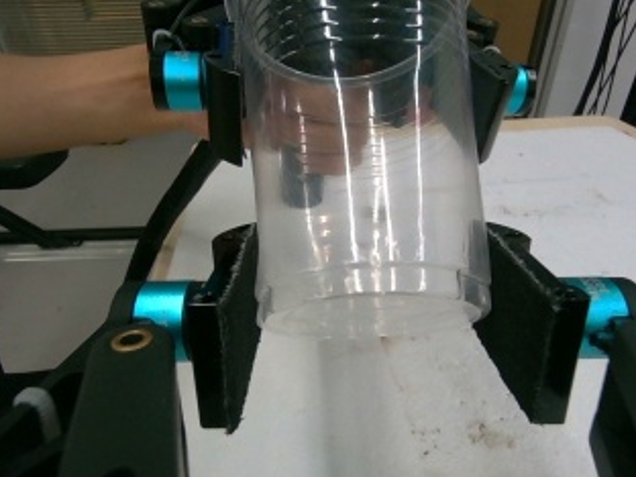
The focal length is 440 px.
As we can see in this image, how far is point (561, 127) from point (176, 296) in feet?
1.98

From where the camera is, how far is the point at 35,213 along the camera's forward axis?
60.70 inches

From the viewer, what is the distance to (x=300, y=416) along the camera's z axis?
22.2 cm

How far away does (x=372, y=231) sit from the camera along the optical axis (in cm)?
8.1

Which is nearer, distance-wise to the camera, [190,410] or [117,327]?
[117,327]

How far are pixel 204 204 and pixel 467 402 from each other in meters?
0.29

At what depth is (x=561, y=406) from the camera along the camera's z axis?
0.08 meters

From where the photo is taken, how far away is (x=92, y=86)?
296 millimetres

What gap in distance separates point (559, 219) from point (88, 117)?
37.6cm

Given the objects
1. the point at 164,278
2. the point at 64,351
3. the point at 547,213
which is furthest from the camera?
the point at 64,351

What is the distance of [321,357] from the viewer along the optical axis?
0.25 metres

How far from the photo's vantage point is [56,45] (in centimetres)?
207.6

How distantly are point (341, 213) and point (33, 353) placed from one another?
1194 millimetres

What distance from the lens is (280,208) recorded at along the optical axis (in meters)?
0.09

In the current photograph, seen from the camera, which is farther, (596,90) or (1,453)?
(596,90)

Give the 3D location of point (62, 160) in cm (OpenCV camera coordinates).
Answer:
(-25.2, -7.7, 43.4)

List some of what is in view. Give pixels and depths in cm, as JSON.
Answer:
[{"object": "cup", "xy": [367, 198], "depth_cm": 8.2}]

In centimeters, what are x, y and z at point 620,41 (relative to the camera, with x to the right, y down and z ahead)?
(74.5, -48.5, 107.9)
